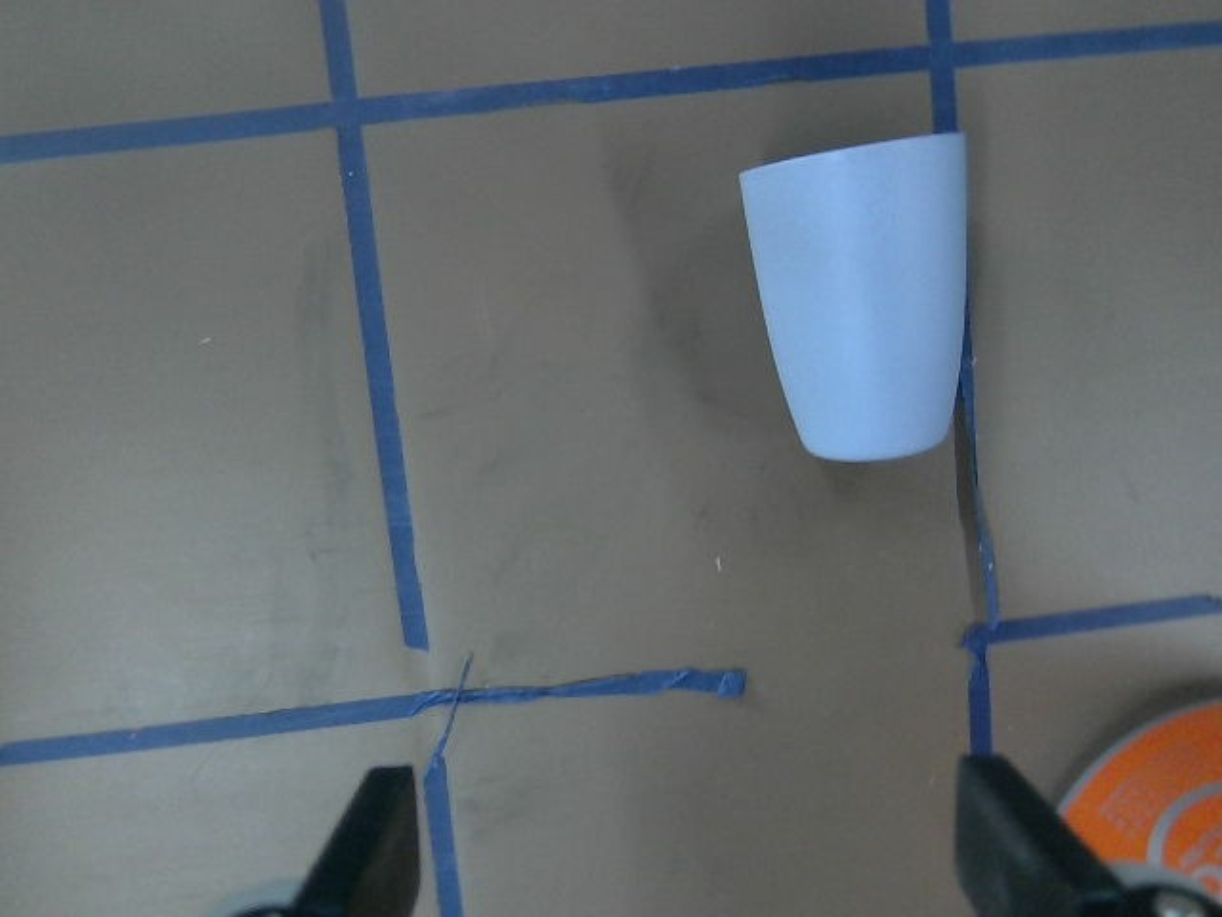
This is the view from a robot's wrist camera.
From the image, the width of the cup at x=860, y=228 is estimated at 6.8 centimeters.
